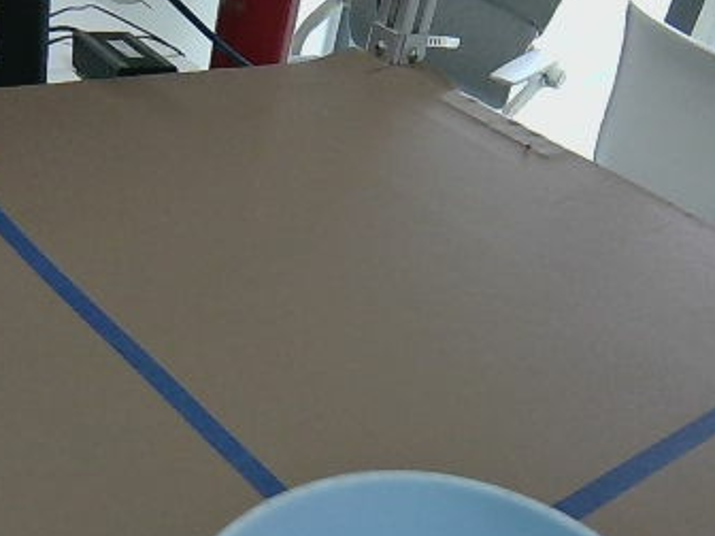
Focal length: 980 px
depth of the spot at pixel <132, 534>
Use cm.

29.2 cm

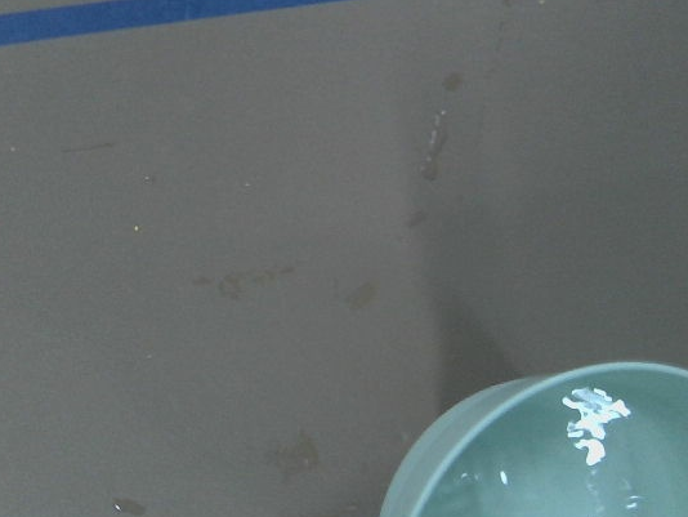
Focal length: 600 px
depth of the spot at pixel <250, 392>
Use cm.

21.3 cm

